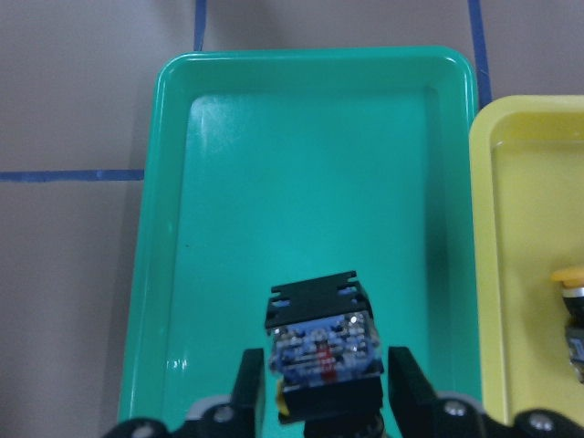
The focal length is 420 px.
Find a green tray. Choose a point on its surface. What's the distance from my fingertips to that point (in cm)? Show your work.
Where the fingertips would meet: at (325, 371), depth ≈ 16.0 cm
Green tray: at (274, 182), depth ≈ 34.3 cm
Forward = object depth − fingertip depth = 34.3 − 16.0 = 18.3 cm
Right of the fingertips ≈ -2.8 cm
Down from the fingertips ≈ -8.8 cm
Distance = √(forward² + right² + down²) = √(18.3² + (-2.8)² + (-8.8)²) = 20.5 cm
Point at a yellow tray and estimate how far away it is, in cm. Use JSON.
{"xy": [511, 275], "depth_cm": 31.0}
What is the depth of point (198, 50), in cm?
37.9
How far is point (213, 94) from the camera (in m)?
0.36
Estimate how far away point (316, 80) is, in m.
0.35
